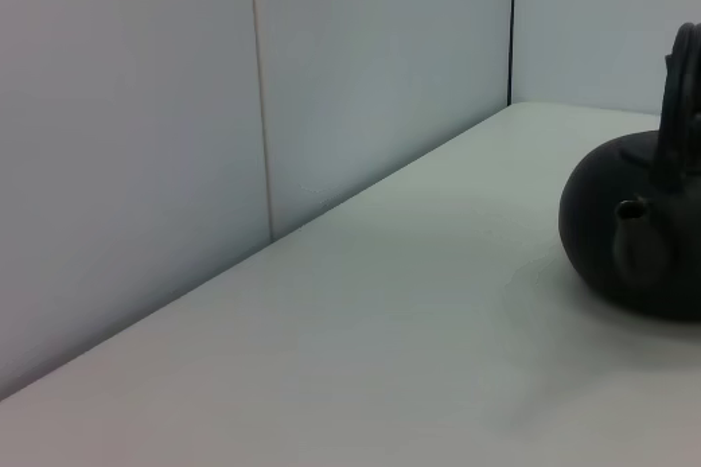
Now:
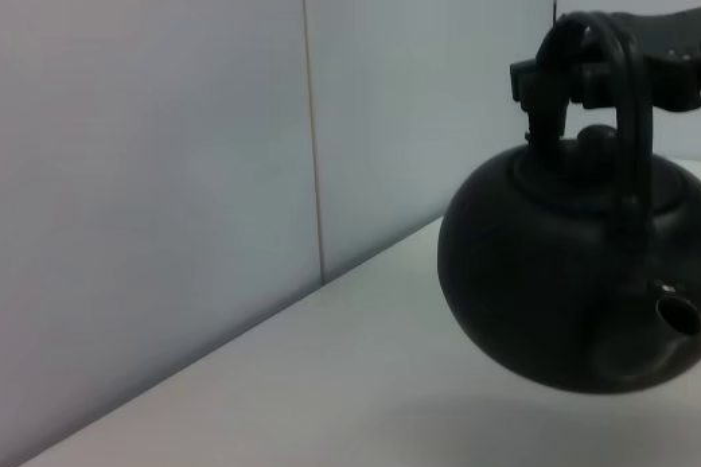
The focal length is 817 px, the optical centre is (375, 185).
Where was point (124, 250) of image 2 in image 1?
[52, 207]
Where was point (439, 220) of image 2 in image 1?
[393, 175]
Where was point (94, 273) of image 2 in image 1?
[19, 232]
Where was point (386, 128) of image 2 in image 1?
[339, 79]
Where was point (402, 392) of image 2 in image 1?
[353, 355]
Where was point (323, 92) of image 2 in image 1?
[271, 38]
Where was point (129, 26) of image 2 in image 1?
out of view
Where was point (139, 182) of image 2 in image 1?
[67, 133]
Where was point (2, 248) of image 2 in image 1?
out of view
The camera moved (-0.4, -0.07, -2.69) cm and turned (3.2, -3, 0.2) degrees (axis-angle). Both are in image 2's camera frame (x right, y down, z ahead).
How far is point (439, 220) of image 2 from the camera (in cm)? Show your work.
In image 1: (393, 175)
Lens distortion: small
Without the rotation = (393, 175) rotated by (-3.2, 3, -0.2) degrees = (436, 221)
Parallax in x = 436 - 439 = -3 px, too small to triangulate
Estimated depth ≈ 73.0 cm
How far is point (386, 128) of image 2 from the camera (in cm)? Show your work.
In image 1: (339, 79)
Lens distortion: small
Without the rotation = (339, 79) rotated by (-3.2, 3, -0.2) degrees = (382, 125)
Parallax in x = 382 - 386 = -4 px, too small to triangulate
Estimated depth ≈ 66.2 cm
